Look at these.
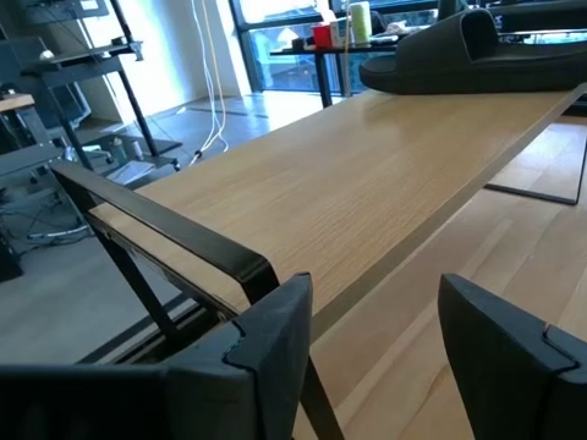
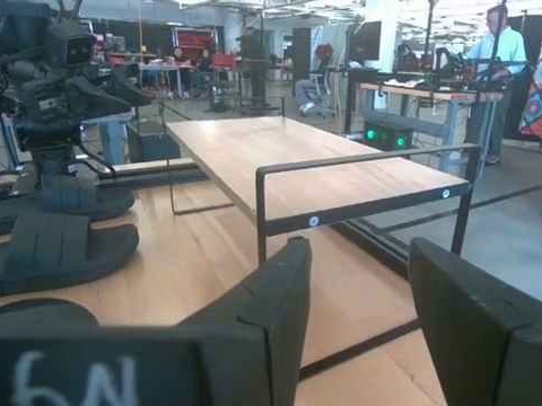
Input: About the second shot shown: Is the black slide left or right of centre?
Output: Left
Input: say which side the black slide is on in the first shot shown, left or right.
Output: Right
